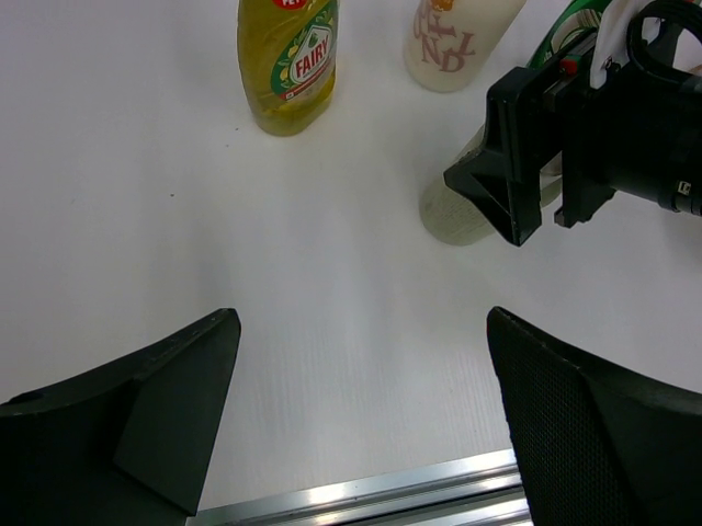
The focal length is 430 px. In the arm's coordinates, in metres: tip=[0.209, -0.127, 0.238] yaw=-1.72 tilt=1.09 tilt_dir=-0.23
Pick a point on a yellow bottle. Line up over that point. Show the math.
Yellow bottle: pixel (286, 35)
Going straight down, the gripper lands at: (322, 339)
Error right in the image ≈ -0.033 m
Error up in the image ≈ 0.187 m
Image right, in the arm's axes = (cos(yaw), sin(yaw)) = (cos(-1.72), sin(-1.72)) = (-0.149, -0.989)
Image up, in the arm's axes = (-sin(yaw), cos(yaw)) = (0.989, -0.149)
Move = error right * image right + error up * image up = -0.033 * (-0.149, -0.989) + 0.187 * (0.989, -0.149) = (0.190, 0.005) m
Goal = tip + move = (0.209, -0.127) + (0.190, 0.005) = (0.399, -0.122) m
Distance to move = sqrt(0.190^2 + 0.005^2) = 0.190 m
Already lined up (within 0.02 m)? 0.190 >= 0.02, so no
